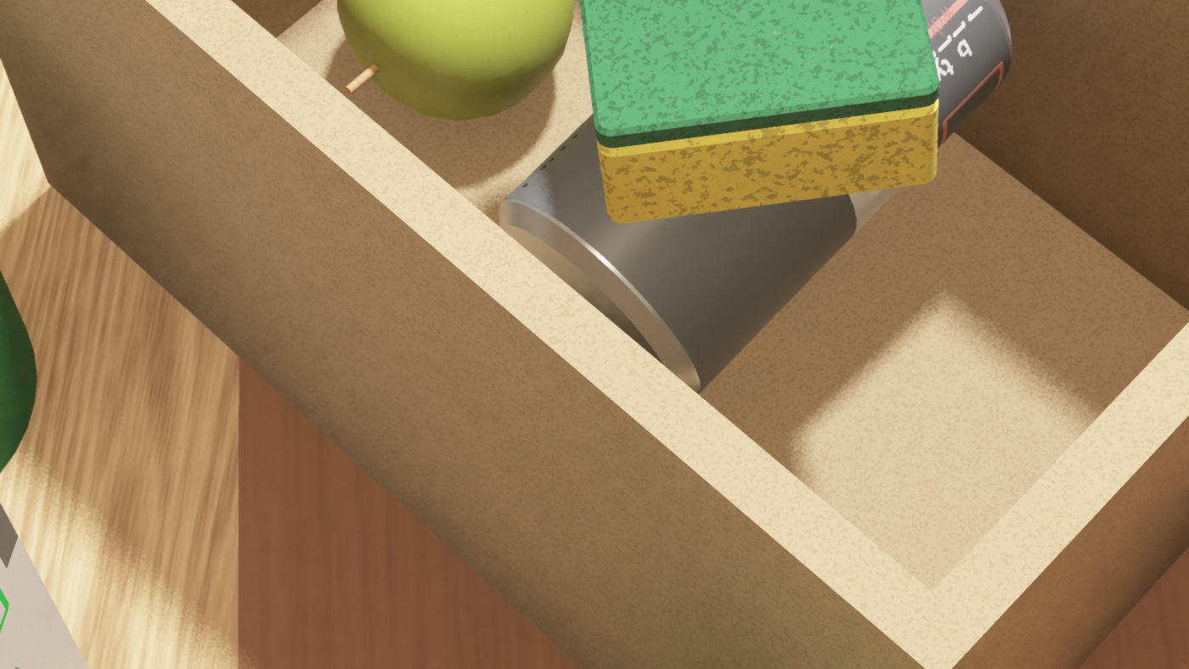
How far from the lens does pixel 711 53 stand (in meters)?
0.526

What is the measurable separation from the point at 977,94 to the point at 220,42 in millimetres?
193

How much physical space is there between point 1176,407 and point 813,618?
0.265 ft

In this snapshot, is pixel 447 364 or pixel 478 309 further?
pixel 447 364

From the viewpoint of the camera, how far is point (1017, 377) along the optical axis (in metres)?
0.663

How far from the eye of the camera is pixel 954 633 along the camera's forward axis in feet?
1.484

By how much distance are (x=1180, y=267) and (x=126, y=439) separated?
286 millimetres

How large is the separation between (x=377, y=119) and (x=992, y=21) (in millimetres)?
192

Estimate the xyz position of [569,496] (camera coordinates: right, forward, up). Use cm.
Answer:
(-0.5, 53.6, -3.5)

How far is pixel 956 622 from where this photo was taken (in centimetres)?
45.3

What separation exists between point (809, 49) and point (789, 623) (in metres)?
0.124

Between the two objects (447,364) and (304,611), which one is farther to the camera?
(304,611)

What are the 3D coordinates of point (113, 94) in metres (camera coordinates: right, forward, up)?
(-0.114, 0.584, 0.057)

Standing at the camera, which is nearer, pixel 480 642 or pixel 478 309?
pixel 478 309

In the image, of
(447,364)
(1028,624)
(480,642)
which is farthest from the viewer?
(480,642)

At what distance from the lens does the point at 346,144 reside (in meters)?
0.501

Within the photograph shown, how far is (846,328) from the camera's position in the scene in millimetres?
670

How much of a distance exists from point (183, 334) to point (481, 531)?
0.119m

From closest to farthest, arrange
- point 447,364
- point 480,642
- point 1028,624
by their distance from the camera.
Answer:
point 1028,624 → point 447,364 → point 480,642

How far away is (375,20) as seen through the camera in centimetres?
65.6

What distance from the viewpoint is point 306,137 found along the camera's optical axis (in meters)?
0.502

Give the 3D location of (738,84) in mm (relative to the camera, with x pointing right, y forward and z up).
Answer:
(30, 521, 53)

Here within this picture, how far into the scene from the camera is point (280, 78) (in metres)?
0.508
